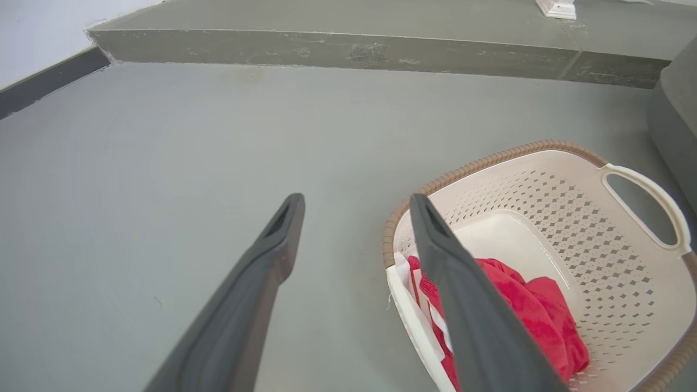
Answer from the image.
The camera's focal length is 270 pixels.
How far back from the lens is point (592, 73)?
=> ~0.552 metres
Distance of point (195, 78) from the lens?
=> ~0.566 metres
What is the distance between the camera and point (303, 370)?
=> ~0.315 metres
